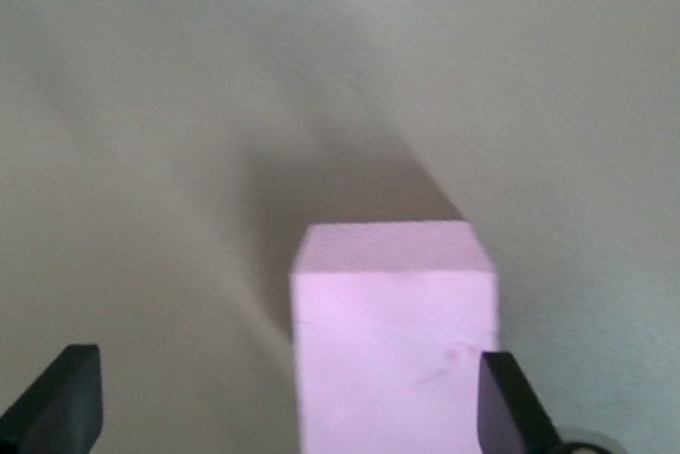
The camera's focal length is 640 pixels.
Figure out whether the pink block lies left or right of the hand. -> Right.
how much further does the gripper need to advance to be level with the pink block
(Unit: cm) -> Around 2.5cm.
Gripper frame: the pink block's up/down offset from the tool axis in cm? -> Up: 1.4cm.
